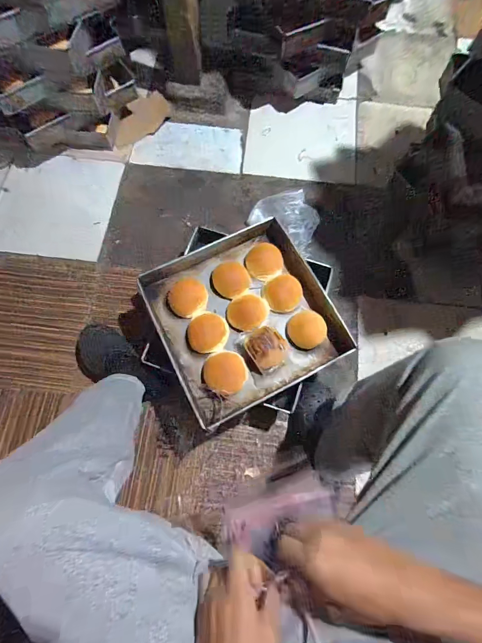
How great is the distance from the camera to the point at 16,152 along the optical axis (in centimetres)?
114.0

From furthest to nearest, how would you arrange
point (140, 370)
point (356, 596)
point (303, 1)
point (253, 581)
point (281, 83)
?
point (281, 83), point (303, 1), point (140, 370), point (253, 581), point (356, 596)

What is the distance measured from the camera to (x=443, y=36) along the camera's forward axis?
134.9 centimetres

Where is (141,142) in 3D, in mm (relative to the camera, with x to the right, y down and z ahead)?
(-377, -681, 1236)

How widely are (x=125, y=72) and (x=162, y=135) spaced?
0.217 meters

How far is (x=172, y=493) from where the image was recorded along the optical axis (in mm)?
855

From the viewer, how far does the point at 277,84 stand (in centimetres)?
123.4

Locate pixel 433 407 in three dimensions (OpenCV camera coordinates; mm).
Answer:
(255, 114, 432)

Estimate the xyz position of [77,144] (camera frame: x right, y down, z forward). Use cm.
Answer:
(-60.0, -65.2, 119.7)

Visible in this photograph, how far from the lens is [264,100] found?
1259 mm

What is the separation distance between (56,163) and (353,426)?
1300mm

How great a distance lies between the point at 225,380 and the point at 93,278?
58.8cm

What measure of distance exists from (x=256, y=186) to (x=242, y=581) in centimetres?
117.2

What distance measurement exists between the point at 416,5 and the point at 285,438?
197.3cm

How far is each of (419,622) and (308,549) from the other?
0.373 ft

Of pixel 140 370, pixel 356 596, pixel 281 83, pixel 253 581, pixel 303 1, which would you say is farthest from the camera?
pixel 281 83

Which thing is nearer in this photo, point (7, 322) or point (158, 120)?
point (7, 322)

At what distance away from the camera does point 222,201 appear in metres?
1.254

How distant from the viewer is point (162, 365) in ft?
3.095

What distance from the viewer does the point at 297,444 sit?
86.1cm

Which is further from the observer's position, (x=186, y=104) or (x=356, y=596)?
(x=186, y=104)

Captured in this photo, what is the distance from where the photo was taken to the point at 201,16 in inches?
44.12

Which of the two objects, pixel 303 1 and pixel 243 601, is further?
pixel 303 1
